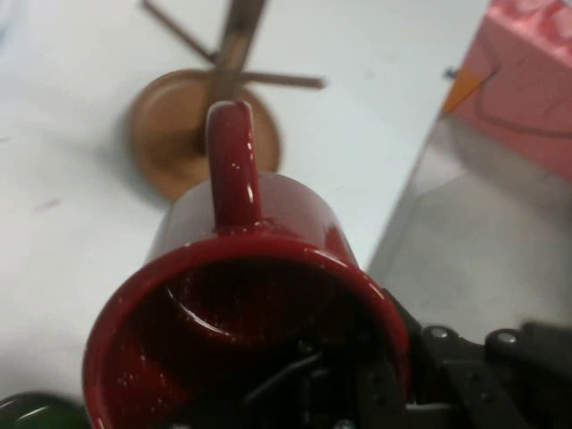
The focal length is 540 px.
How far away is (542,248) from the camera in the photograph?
1367 mm

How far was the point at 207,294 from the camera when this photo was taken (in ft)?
0.605

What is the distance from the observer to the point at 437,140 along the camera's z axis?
1.391 m

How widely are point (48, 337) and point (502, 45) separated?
1032 mm

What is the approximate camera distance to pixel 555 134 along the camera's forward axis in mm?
1287

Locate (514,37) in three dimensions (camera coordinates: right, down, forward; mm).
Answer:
(454, -352, 1090)

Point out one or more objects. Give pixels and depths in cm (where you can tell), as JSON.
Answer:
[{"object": "red mug", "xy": [260, 296]}, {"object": "mug tree", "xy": [179, 125], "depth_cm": 50.2}]

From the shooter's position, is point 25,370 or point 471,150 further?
point 471,150

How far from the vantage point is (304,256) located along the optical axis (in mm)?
121

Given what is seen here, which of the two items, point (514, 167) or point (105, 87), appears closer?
point (105, 87)

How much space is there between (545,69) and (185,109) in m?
0.905

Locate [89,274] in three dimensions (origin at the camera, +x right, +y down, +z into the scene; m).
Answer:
(-0.164, 0.051, 0.452)

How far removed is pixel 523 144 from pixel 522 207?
16.0 cm

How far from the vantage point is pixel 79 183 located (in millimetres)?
472

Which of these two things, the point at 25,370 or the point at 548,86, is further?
the point at 548,86

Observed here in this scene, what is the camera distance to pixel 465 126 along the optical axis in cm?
141.5

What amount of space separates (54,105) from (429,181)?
3.371 feet

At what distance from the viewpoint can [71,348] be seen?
1.423 ft
